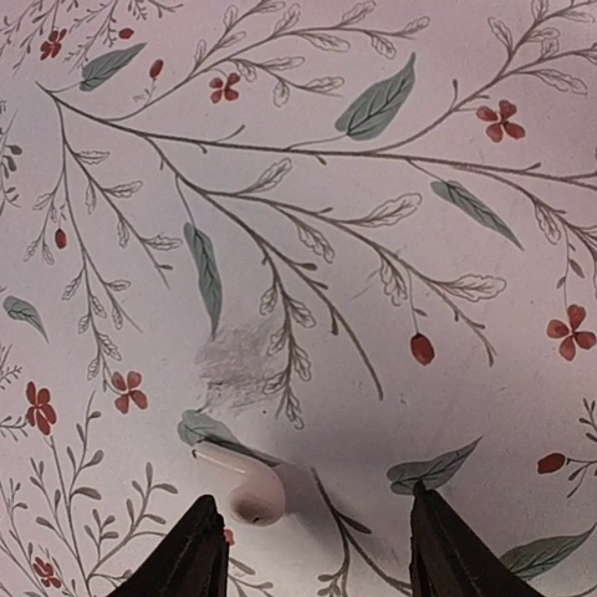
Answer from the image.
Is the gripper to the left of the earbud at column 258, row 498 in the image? no
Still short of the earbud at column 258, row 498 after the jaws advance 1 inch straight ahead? no
